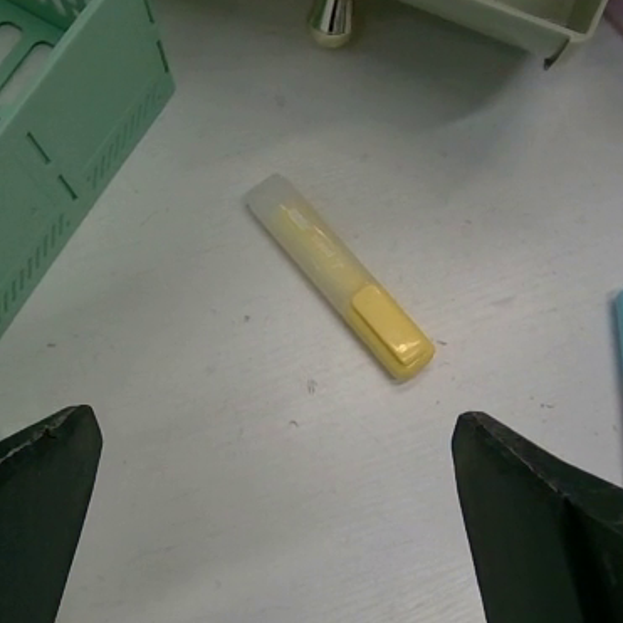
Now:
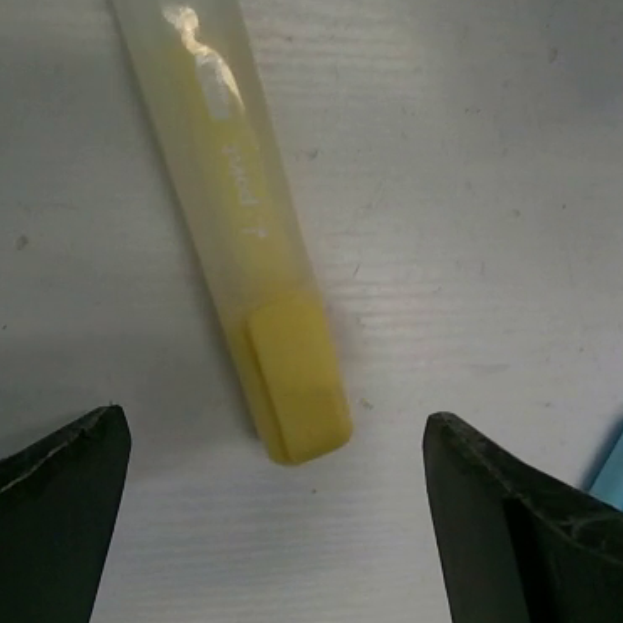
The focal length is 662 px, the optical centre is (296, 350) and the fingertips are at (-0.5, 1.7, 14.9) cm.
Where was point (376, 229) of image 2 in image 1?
[401, 256]
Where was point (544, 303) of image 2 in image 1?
[513, 257]
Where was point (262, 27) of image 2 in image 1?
[310, 195]
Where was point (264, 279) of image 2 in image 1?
[351, 283]
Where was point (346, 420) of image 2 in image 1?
[430, 345]
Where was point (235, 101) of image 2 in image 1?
[309, 221]
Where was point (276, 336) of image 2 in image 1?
[368, 306]
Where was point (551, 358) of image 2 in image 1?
[538, 283]
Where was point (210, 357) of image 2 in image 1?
[343, 332]
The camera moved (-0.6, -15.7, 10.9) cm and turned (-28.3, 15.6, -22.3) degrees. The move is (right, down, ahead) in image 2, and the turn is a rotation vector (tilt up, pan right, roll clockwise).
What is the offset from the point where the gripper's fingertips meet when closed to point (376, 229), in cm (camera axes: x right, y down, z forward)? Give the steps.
Match in image 1: (401, 256)
Lens distortion: small
Corrected for the turn = (401, 256) rotated by (28.3, -15.6, 22.3) degrees = (329, -101)
Parallax in y = -101 − 229 = -330 px
Pixels from centre = -101 − 350 = -451 px
Depth = (focal length × move down − pixels from centre × move ahead) ÷ parallax = (662 × (-15.7) − (-451) × 10.9) ÷ (-330) = (-10393.4 − (-4915.9)) ÷ (-330) = -5477.5 ÷ (-330) = 16.6 cm
Right of the camera = (x − centre x) × depth ÷ focal length = (376 − 296) × 16.6 ÷ 662 = 2.0 cm
Down from the camera = (y − centre y) × depth ÷ focal length = (229 − 350) × 16.6 ÷ 662 = -3.0 cm
Offset = (right, down, depth) − fingertips = (2.0, -3.0, 16.6) − (-0.5, 1.7, 14.9) = (2.5, -4.7, 1.7) cm
Between the fingers? no
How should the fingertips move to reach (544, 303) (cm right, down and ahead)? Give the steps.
Match in image 1: (513, 257)
Lens distortion: small
Corrected for the turn = (513, 257) rotated by (28.3, -15.6, 22.3) degrees = (437, -34)
Parallax in y = -34 − 303 = -337 px
Pixels from centre = -34 − 350 = -384 px
Depth = (focal length × move down − pixels from centre × move ahead) ÷ parallax = (662 × (-15.7) − (-384) × 10.9) ÷ (-337) = (-10393.4 − (-4185.6)) ÷ (-337) = -6207.8 ÷ (-337) = 18.4 cm
Right of the camera = (x − centre x) × depth ÷ focal length = (544 − 296) × 18.4 ÷ 662 = 6.9 cm
Down from the camera = (y − centre y) × depth ÷ focal length = (303 − 350) × 18.4 ÷ 662 = -1.3 cm
Offset = (right, down, depth) − fingertips = (6.9, -1.3, 18.4) − (-0.5, 1.7, 14.9) = (7.4, -3.0, 3.5) cm
Between the fingers? no
